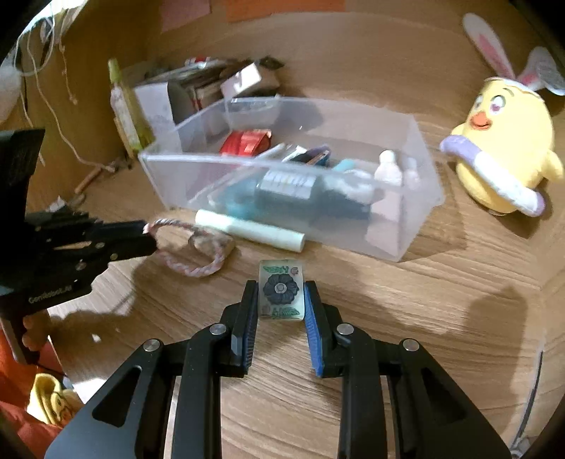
Input: How far off is the spot at column 268, row 334 from whoever took this picture?
Output: Roughly 0.137 meters.
Input: Checking: how far is the spot at column 207, row 406 from my camera right now?
Output: Roughly 0.040 meters.
Input: the camera and the spot at column 271, row 349 more than 0.06 meters apart? Reply YES or NO.
Output: YES.
Input: which one is more distant the spot at column 251, row 386 or the spot at column 464, row 269
Output: The spot at column 464, row 269.
Input: Given 0.32 meters, is the spot at column 175, row 329 nearer the camera than that? Reply YES or NO.
Output: YES.
